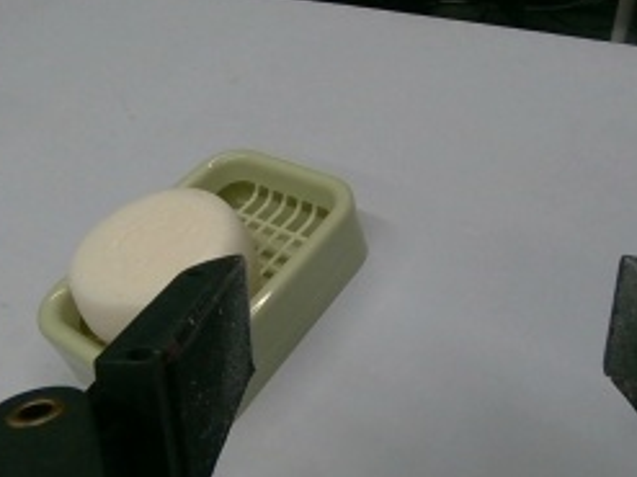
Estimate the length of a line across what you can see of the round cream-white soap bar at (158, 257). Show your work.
True size ≈ 6.4 cm
Opposite edges: (70, 289), (243, 228)
Size in pixels = sqrt((243 - 70)^2 + (289 - 228)^2) = 183 px
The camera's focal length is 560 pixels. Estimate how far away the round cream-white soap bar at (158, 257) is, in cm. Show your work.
Depth = focal length * true size / size in pixels = 560 * 6.4 / 183 = 19.6 cm
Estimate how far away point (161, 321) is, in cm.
7.8
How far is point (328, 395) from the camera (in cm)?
21.3
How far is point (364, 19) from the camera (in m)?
0.417
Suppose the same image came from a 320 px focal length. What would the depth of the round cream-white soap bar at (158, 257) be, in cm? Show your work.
Depth = focal length * true size / size in pixels = 320 * 6.4 / 183 = 11.2 cm
